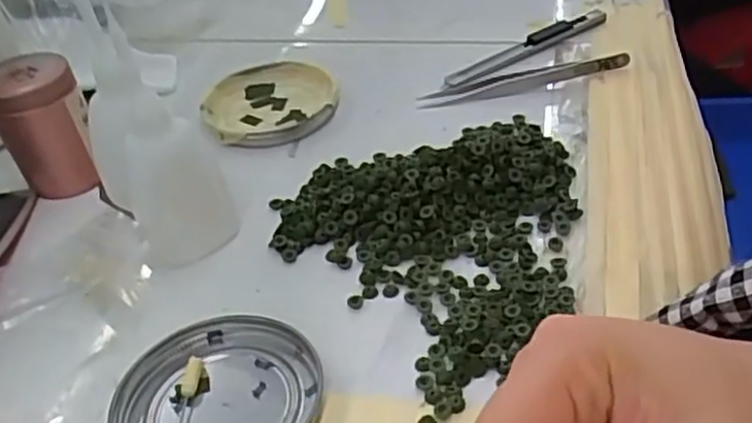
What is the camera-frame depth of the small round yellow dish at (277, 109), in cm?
44.6
